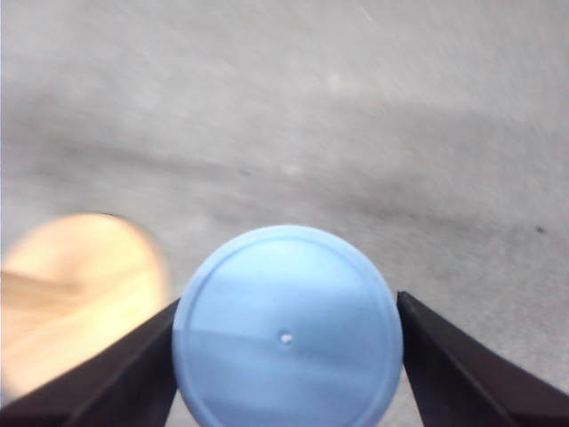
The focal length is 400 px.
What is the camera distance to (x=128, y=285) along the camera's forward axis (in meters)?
0.300

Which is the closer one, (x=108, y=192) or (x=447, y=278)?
(x=447, y=278)

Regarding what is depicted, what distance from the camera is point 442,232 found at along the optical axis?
28.7 centimetres

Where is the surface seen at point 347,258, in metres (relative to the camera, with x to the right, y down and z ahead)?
(0.013, 0.011, 0.094)

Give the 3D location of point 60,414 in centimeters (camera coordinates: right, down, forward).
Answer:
(-3.9, 3.4, 6.7)

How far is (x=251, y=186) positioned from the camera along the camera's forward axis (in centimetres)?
32.3

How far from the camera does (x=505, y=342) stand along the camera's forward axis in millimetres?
259

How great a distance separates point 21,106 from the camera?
15.28 inches

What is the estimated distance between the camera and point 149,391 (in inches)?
3.70

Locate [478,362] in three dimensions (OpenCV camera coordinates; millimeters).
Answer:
(39, 31, 85)

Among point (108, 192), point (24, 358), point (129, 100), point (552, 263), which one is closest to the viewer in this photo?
point (552, 263)

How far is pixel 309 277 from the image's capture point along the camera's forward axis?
9.2 cm

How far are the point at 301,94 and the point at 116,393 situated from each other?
29.9 centimetres

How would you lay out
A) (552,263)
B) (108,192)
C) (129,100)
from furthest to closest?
1. (129,100)
2. (108,192)
3. (552,263)

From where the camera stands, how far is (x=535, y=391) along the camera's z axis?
7.4 centimetres

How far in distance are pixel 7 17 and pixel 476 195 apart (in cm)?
50.3

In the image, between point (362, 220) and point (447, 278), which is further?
point (362, 220)

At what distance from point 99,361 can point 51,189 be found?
0.320 m

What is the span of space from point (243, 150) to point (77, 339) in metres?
0.188

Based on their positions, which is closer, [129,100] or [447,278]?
[447,278]

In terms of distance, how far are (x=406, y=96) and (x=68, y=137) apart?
0.299 meters

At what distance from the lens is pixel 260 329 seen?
0.298ft

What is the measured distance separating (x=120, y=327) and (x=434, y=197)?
247 millimetres
